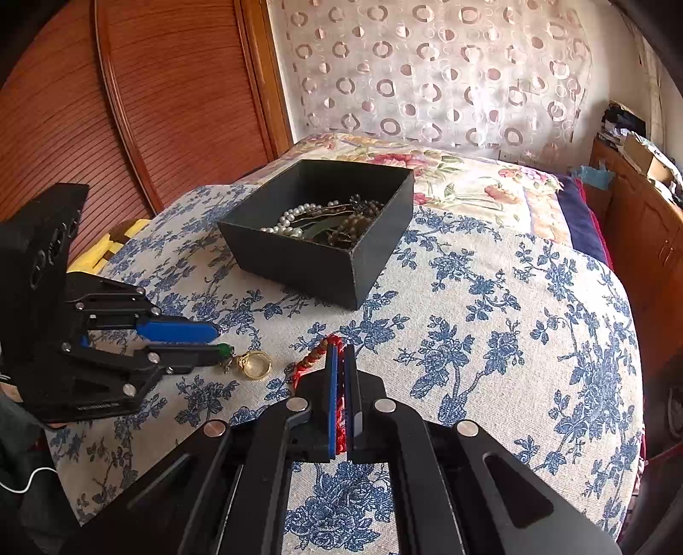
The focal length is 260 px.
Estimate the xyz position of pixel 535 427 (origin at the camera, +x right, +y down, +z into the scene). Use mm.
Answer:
(119, 85, 110)

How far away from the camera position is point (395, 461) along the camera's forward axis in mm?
59

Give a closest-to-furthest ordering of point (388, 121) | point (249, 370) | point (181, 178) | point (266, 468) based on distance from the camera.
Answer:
point (266, 468) < point (249, 370) < point (181, 178) < point (388, 121)

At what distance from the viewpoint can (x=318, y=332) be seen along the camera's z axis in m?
0.18

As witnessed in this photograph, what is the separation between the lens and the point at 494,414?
0.12 m

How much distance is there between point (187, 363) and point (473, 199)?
933 mm

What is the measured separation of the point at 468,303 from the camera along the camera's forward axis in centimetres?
18.0

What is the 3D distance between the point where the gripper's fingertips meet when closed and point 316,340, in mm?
53

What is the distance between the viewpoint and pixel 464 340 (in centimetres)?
16.1

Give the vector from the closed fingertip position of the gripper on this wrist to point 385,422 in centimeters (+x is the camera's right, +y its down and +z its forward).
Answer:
(1.3, 0.5, -5.6)

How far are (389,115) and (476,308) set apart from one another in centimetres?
201.6

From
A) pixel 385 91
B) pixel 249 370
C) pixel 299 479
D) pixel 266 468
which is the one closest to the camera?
pixel 266 468

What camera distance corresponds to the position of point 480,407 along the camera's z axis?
0.13 meters

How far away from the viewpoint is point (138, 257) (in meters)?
0.30

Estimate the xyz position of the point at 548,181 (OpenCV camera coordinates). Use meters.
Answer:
(0.954, -0.488, 0.845)

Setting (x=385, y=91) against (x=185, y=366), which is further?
(x=385, y=91)

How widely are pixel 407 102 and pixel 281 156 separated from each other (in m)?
1.12

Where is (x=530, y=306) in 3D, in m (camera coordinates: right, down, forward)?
(0.150, 0.015, 0.167)

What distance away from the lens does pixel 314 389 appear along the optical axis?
9.0cm

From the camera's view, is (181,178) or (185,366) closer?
(185,366)

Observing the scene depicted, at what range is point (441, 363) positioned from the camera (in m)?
0.15

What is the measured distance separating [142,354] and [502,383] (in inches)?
8.68

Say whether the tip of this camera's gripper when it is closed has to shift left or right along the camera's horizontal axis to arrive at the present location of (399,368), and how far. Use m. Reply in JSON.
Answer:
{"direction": "right", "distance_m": 0.036}

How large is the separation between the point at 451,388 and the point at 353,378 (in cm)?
8.3

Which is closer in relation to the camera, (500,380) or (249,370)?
(500,380)

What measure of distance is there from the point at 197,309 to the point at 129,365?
110mm

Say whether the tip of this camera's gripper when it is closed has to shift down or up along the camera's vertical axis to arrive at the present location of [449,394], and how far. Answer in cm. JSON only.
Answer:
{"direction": "down", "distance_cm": 2.7}
